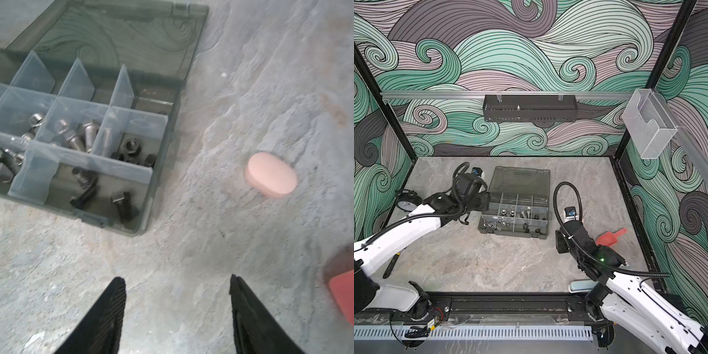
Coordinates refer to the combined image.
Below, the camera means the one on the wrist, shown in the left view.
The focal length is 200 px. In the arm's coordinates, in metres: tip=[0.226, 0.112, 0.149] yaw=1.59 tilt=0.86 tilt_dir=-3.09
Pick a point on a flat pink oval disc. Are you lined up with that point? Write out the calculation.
Flat pink oval disc: pixel (270, 178)
Going straight down, the gripper lands at: (179, 273)
Gap right in the image ≈ 0.110 m
Gap up in the image ≈ 0.095 m
Image right, in the arm's axes = (cos(yaw), sin(yaw)) = (cos(1.59), sin(1.59)) = (-0.019, 1.000)
Image up, in the arm's axes = (-sin(yaw), cos(yaw)) = (-1.000, -0.019)
Move = gap right * image right + gap up * image up = 0.110 * (-0.019, 1.000) + 0.095 * (-1.000, -0.019) = (-0.097, 0.108) m
New position = tip + move = (0.226, 0.112) + (-0.097, 0.108) = (0.129, 0.220) m
Distance to move = sqrt((-0.097)^2 + 0.108^2) = 0.145 m
Lined up (within 0.02 m)? 0.145 >= 0.02, so no
